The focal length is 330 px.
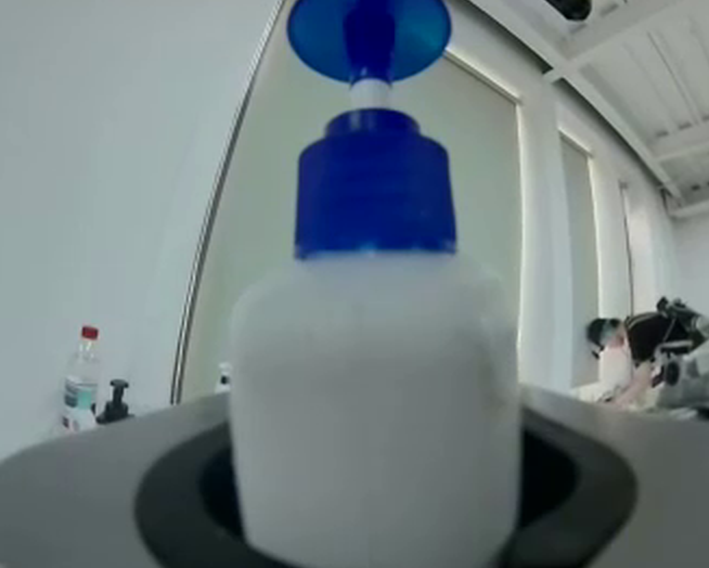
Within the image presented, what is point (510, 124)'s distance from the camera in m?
1.683

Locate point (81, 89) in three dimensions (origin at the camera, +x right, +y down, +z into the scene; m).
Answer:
(-0.726, -0.460, 0.612)

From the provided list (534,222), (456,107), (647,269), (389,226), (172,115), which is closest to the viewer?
(389,226)

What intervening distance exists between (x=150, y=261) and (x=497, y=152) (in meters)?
1.682

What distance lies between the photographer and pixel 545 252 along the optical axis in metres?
1.558

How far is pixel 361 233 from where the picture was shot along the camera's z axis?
0.069 meters

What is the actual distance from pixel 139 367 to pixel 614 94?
3.262 m

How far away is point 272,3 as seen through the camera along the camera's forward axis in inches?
33.92

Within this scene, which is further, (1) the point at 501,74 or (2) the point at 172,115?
(1) the point at 501,74

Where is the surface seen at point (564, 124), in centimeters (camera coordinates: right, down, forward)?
(157.3, -112.7, 194.9)

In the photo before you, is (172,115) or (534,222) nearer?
(172,115)

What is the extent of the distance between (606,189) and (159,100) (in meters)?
3.024

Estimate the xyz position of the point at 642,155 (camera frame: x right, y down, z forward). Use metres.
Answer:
(2.767, -1.102, 2.297)

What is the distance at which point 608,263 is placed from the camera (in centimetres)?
216.0

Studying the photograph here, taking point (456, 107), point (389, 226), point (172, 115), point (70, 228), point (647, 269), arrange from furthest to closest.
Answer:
point (647, 269) → point (456, 107) → point (172, 115) → point (70, 228) → point (389, 226)

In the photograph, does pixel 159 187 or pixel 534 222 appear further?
pixel 534 222

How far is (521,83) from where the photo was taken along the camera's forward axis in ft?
5.276

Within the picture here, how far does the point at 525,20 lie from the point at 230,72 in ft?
5.433

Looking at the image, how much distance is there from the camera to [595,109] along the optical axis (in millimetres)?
2037

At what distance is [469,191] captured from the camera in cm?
146.2

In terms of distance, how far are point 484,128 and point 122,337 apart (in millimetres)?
1797

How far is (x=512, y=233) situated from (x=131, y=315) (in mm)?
1672

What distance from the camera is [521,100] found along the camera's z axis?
67.69 inches
